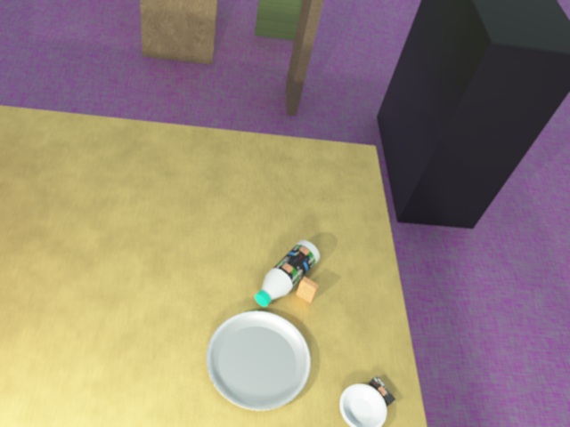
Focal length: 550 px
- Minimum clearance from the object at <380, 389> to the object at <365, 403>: 0.007 m
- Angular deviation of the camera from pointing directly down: 40 degrees
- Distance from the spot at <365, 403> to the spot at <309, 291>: 0.226 m
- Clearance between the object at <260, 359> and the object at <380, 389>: 0.112 m
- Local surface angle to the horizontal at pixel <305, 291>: 90 degrees
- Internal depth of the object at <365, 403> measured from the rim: 0.016 m
